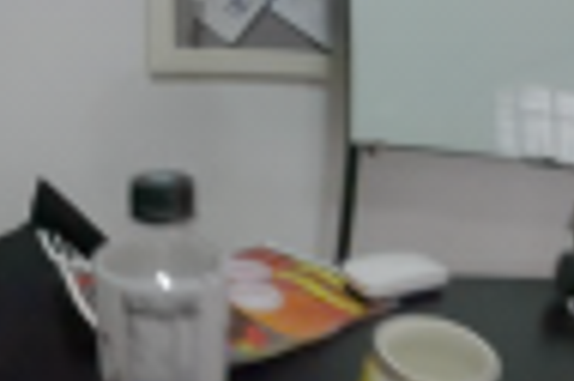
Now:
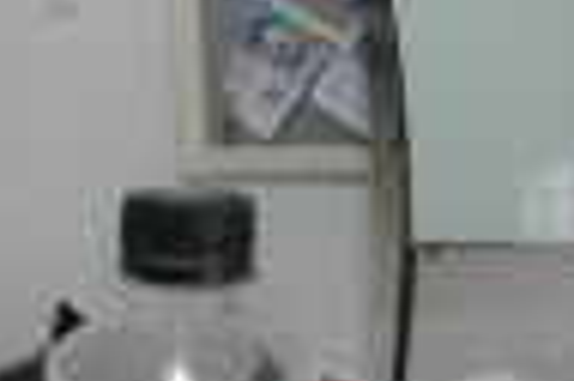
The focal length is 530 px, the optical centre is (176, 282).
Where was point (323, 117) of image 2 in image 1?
[285, 26]
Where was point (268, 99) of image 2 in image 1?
[233, 7]
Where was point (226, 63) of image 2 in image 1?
out of view
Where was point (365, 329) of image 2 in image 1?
[316, 219]
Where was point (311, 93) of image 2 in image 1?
[274, 3]
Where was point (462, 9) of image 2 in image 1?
out of view
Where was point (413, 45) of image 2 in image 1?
out of view
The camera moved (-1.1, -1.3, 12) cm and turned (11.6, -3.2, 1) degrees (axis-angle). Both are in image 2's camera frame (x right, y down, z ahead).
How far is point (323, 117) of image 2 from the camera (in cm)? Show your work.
Same point in image 1: (285, 26)
Lens distortion: too large to triangulate
Depth by eye ~ 108.9 cm
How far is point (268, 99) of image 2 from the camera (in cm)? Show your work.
Same point in image 1: (233, 7)
Lens distortion: too large to triangulate
Depth by eye ~ 109.4 cm
